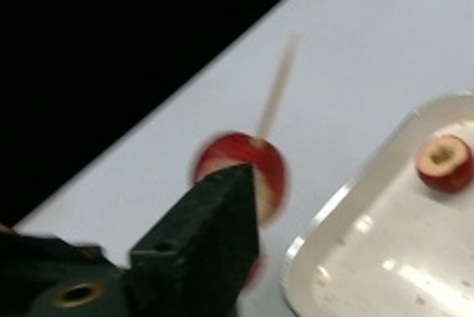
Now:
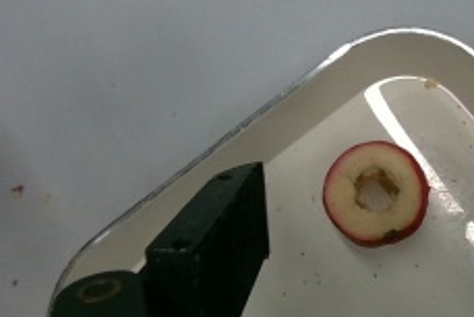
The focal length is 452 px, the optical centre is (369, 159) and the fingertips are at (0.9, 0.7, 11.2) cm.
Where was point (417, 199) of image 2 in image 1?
[464, 156]
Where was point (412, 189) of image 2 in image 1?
[461, 152]
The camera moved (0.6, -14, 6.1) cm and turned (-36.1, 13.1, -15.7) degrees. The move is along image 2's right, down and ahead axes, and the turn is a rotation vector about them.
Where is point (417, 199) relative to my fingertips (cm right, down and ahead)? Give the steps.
Match in image 1: (464, 156)
Lens distortion: small
Corrected for the turn = (464, 156) rotated by (36.1, -13.1, 15.7) degrees = (408, -149)
Shift in y = -149 − 199 = -348 px
Pixels from centre = -149 − 159 = -308 px
Depth = (focal length × move down − pixels from centre × move ahead) ÷ shift = (452 × (-14) − (-308) × 6.1) ÷ (-348) = (-6328 − (-1878.8)) ÷ (-348) = -4449.2 ÷ (-348) = 12.8 cm
Right of the camera = (x − centre x) × depth ÷ focal length = (417 − 369) × 12.8 ÷ 452 = 1.4 cm
Down from the camera = (y − centre y) × depth ÷ focal length = (199 − 159) × 12.8 ÷ 452 = 1.1 cm
Offset = (right, down, depth) − fingertips = (1.4, 1.1, 12.8) − (0.9, 0.7, 11.2) = (0.5, 0.4, 1.6) cm
Between the fingers? maybe
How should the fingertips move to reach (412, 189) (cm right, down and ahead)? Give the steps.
Match in image 1: (461, 152)
Lens distortion: small
Corrected for the turn = (461, 152) rotated by (36.1, -13.1, 15.7) degrees = (407, -155)
Shift in y = -155 − 189 = -344 px
Pixels from centre = -155 − 159 = -314 px
Depth = (focal length × move down − pixels from centre × move ahead) ÷ shift = (452 × (-14) − (-314) × 6.1) ÷ (-344) = (-6328 − (-1915.4)) ÷ (-344) = -4412.6 ÷ (-344) = 12.8 cm
Right of the camera = (x − centre x) × depth ÷ focal length = (412 − 369) × 12.8 ÷ 452 = 1.2 cm
Down from the camera = (y − centre y) × depth ÷ focal length = (189 − 159) × 12.8 ÷ 452 = 0.8 cm
Offset = (right, down, depth) − fingertips = (1.2, 0.8, 12.8) − (0.9, 0.7, 11.2) = (0.3, 0.1, 1.6) cm
Between the fingers? maybe
